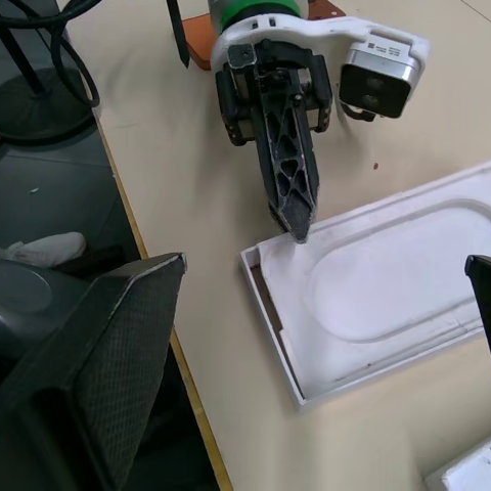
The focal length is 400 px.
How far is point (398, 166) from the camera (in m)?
0.30
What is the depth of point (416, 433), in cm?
19.9
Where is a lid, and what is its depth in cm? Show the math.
Pixel: (375, 294)
Opposite edges: (388, 198), (444, 345)
Apparent size = sqrt((444 - 388)^2 + (345 - 198)^2) = 157 px
Actual size: about 9.6 cm
Distance from the camera = focal length * actual size / apparent size = 400 * 9.6 / 157 = 24.5 cm
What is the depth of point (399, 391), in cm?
21.0
